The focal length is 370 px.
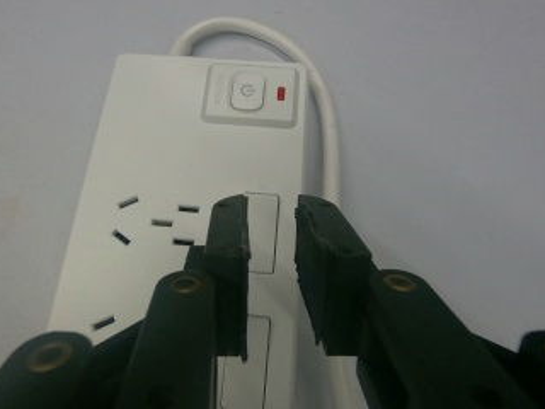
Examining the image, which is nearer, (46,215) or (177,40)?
(46,215)

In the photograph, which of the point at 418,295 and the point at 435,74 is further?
the point at 435,74

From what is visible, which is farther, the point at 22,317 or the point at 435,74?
the point at 435,74

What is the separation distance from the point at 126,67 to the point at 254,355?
130 mm

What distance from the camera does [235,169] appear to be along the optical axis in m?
0.142

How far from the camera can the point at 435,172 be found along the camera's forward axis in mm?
172

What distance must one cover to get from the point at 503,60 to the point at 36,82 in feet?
0.778

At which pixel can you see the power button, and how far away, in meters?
(246, 92), 0.151 meters

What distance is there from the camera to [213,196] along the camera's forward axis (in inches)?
5.45

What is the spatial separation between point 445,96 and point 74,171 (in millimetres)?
181

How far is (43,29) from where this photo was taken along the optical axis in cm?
19.2

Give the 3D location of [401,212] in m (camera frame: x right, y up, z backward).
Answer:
(0.055, -0.003, -0.165)

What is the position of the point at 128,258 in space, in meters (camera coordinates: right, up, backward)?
(-0.052, -0.019, -0.130)

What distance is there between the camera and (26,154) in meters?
0.167

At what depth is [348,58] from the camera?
7.54 inches

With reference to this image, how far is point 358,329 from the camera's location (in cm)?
7.4

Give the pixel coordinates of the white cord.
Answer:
[322, 103]

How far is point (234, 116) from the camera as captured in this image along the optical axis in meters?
0.148

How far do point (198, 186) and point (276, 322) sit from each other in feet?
0.187
